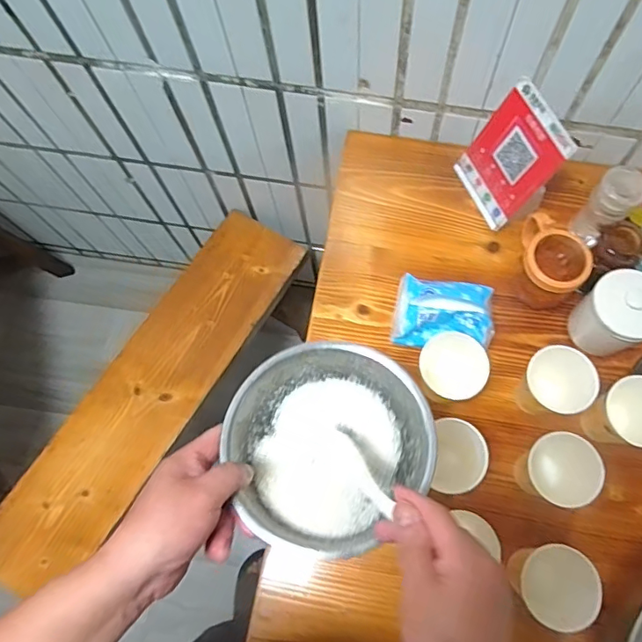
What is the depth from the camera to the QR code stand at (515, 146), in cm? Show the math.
Opposite edges: (553, 112), (469, 196)
Real size across the line of sight ≈ 16.2 cm
Apparent size = √((553 - 469)² + (196 - 112)²) = 119 px
Focal length ≈ 510 px
Distance from the camera = focal length × real size / apparent size = 510 × 16.2 / 119 = 69.4 cm
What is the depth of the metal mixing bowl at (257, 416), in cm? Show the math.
Opposite edges: (328, 340), (328, 559)
Real size across the line of sight ≈ 19.6 cm
Apparent size = 559 - 340 = 219 px
Distance from the camera = focal length × real size / apparent size = 510 × 19.6 / 219 = 45.6 cm
